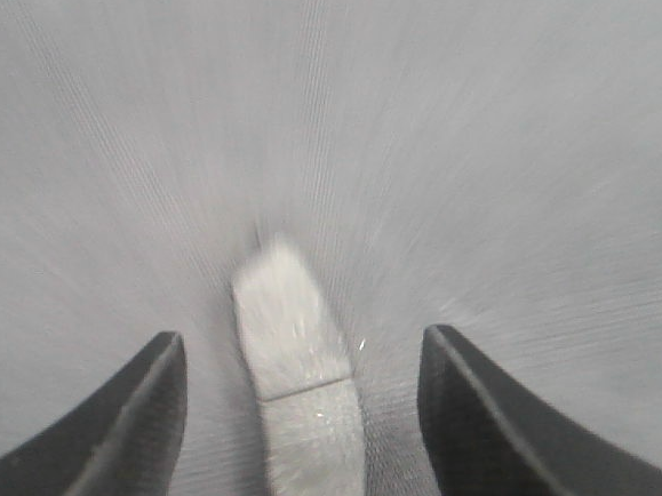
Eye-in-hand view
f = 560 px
Can you estimate how far the spot at pixel (240, 111) is from the spot at pixel (48, 335)? [millimetres]

117

depth of the spot at pixel (240, 111)
[millimetres]

240

Depth estimate for the spot at pixel (48, 335), please. [millimetres]

208

Distance of the spot at pixel (595, 393) from the lens? [millimetres]

251

Give me the depth of the spot at pixel (249, 468). [millimetres]

215

Could you estimate how far the spot at pixel (622, 58) is from the camera? [millimetres]

289

